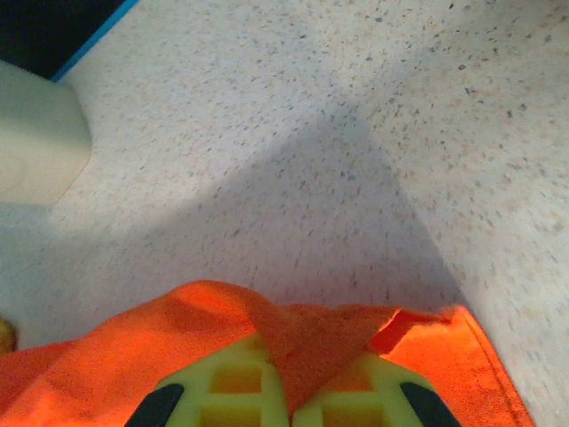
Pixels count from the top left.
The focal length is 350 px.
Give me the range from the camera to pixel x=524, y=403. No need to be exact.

17 cm

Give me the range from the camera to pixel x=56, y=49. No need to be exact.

43 cm

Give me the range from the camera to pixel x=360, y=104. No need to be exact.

23 cm

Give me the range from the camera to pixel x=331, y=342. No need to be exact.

8 cm

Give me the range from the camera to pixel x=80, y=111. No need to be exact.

41 cm

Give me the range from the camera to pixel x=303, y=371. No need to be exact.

7 cm

